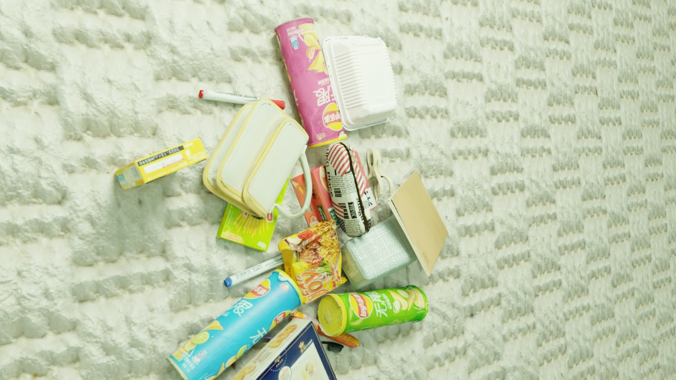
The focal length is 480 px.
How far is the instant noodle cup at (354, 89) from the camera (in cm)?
89.4
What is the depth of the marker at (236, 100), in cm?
79.0
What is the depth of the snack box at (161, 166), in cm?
65.3
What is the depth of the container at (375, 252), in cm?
86.7
